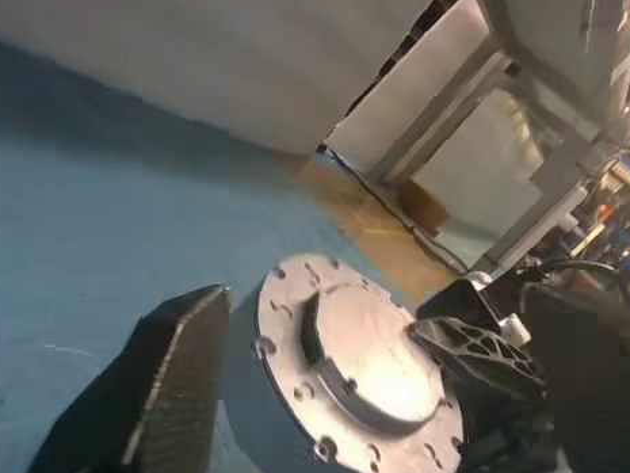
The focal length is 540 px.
range to pixel (132, 400) = 0.065 m.
closer to viewer pixel (56, 232) vs pixel (378, 472) = Pixel (378, 472).
distance from pixel (56, 232) to pixel (450, 420) = 0.275 m.
pixel (209, 388) depth from viewpoint = 0.089 m.
nearest pick (pixel (450, 420), pixel (449, 266)) = Pixel (450, 420).
distance from camera to pixel (46, 193) = 0.373 m.
